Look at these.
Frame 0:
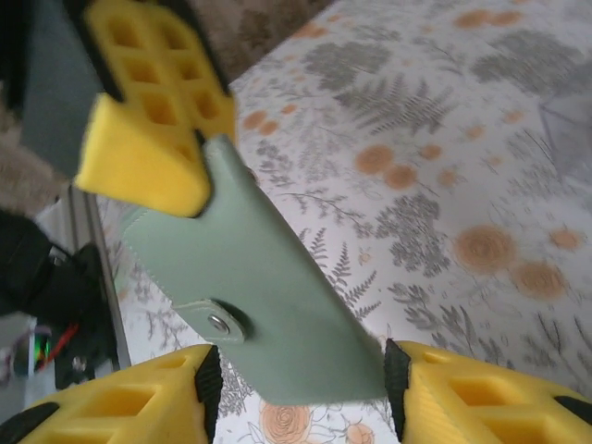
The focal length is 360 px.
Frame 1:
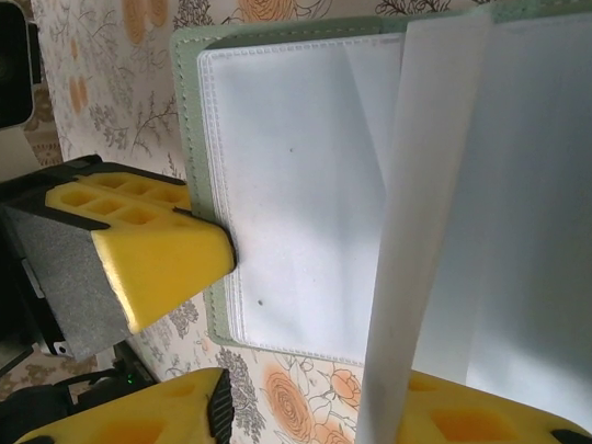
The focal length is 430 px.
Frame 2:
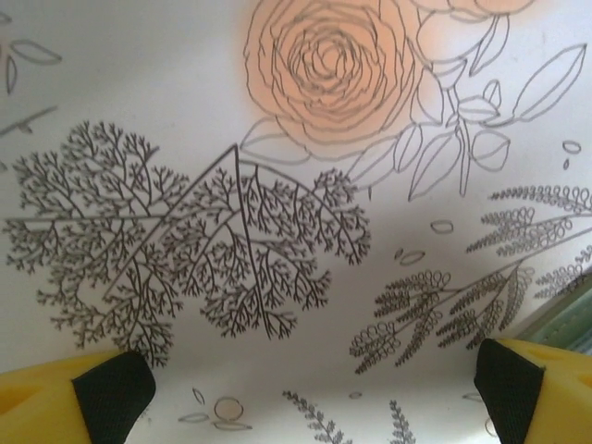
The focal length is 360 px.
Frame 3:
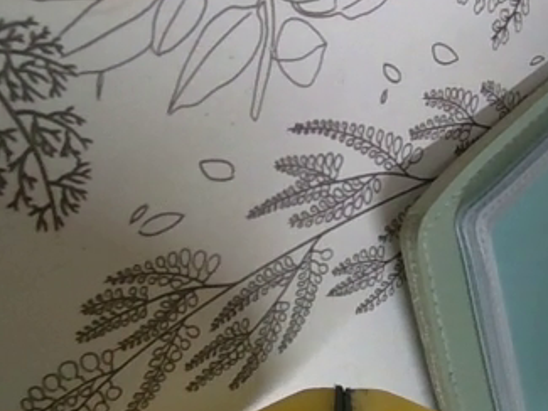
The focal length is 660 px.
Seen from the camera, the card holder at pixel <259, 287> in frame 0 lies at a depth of 4.7 in.
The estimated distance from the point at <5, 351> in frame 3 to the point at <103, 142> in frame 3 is 1.0 in.
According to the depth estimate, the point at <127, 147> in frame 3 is 3.2 in from the camera.
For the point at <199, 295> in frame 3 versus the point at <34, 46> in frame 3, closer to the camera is the point at <34, 46> in frame 3.
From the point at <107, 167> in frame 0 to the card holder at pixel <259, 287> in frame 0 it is 2.3 in.
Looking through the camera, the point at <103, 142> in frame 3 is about 3.1 in away.
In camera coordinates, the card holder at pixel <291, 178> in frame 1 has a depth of 4.8 in.
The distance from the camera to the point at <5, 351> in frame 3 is 3.1 in.
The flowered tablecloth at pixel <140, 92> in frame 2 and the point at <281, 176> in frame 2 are 1.4 in apart.
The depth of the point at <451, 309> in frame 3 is 4.5 in.
